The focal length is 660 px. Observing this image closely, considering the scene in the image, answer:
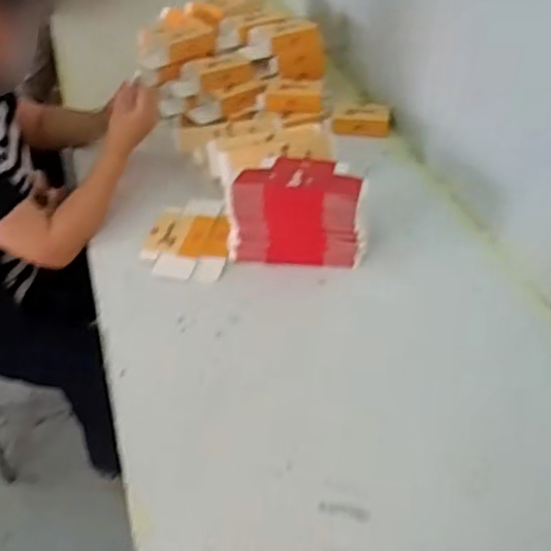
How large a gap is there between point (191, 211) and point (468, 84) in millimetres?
563

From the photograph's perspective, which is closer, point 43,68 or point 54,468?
point 54,468

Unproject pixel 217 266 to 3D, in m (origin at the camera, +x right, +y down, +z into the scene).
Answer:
(-0.102, -0.013, 1.142)

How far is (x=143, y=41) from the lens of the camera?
1643 mm

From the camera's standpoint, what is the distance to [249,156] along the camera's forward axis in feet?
4.114

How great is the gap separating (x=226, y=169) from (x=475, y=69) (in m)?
0.486

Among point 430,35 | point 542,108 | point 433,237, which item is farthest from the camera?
point 430,35

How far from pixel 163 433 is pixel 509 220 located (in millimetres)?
678

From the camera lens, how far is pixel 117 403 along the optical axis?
924 mm

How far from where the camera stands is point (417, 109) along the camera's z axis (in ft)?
4.663

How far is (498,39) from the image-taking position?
119.8 cm

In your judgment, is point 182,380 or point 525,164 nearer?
point 182,380

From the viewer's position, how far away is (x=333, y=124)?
147.0cm

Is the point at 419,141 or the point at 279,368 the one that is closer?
the point at 279,368

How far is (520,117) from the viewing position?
3.723 feet

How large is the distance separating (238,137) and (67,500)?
3.273ft

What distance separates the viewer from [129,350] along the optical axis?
1002mm

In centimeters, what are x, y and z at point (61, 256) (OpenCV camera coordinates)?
(-38.7, -3.3, 118.0)

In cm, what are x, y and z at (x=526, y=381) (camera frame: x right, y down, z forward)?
(34.4, 14.8, 93.0)

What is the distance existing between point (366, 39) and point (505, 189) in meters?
0.628

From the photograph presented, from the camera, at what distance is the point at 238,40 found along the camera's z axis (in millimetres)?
1536

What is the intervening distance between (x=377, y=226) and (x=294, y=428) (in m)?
0.506

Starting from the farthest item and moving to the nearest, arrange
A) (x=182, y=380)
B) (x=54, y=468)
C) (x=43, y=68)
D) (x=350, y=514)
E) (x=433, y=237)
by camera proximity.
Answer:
1. (x=43, y=68)
2. (x=54, y=468)
3. (x=433, y=237)
4. (x=182, y=380)
5. (x=350, y=514)
